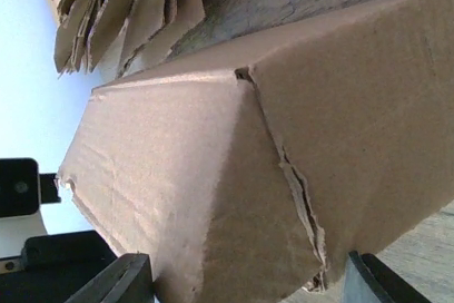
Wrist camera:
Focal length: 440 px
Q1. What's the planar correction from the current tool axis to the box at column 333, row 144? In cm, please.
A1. 1.7 cm right and 2.9 cm up

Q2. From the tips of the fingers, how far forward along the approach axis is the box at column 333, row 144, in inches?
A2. 0.3 in

